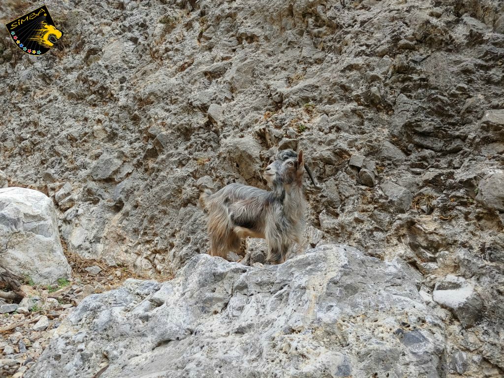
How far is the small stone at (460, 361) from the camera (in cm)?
231.4
